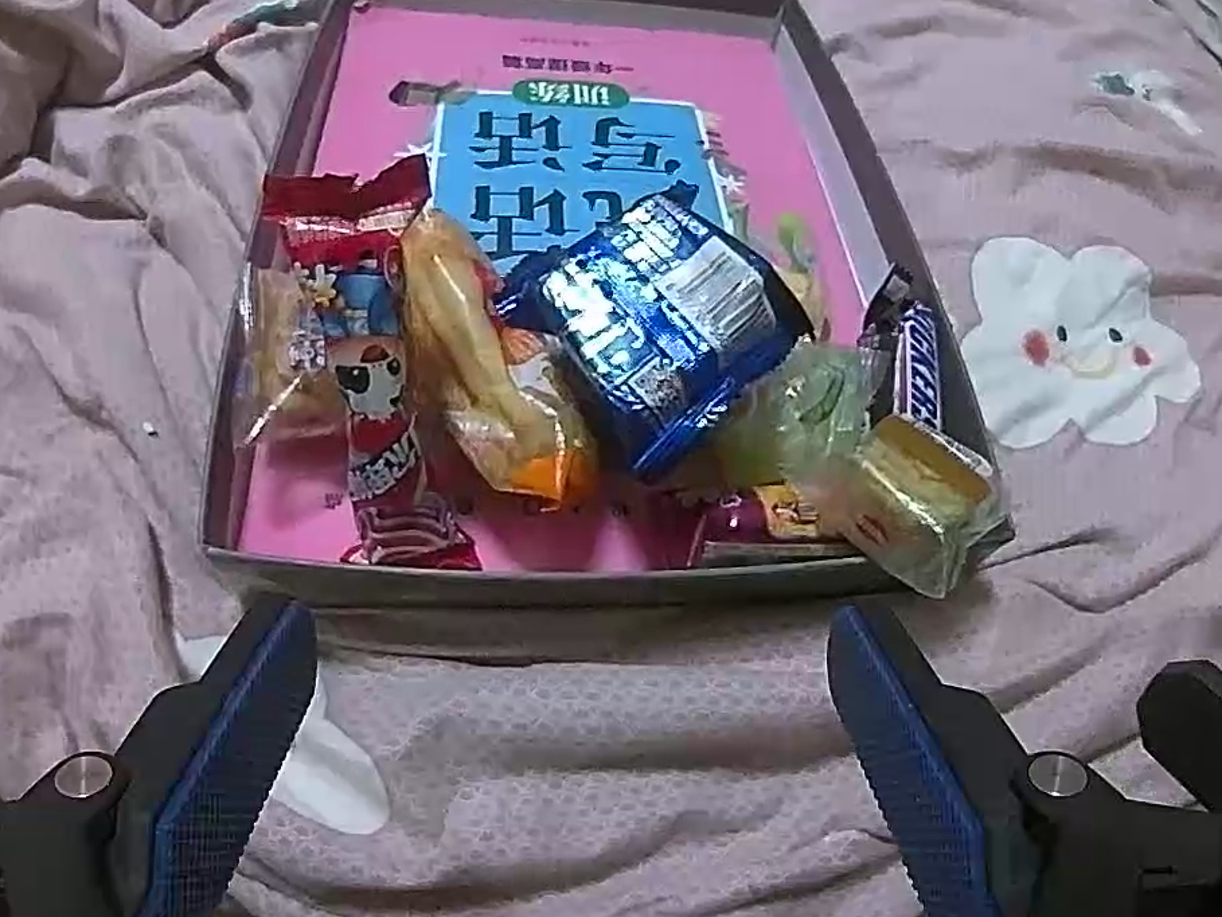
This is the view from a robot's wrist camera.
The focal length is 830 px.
Does a 4 centimetres opening suffice to grasp the blue packet across its width? Reply YES or NO.
NO

Which one's nearer, the red snack pack or the matt cardboard tray?
The red snack pack

Can you tell how far the blue packet is from the camera? Roughly is fine. Write numbers in words.
Twenty-one centimetres

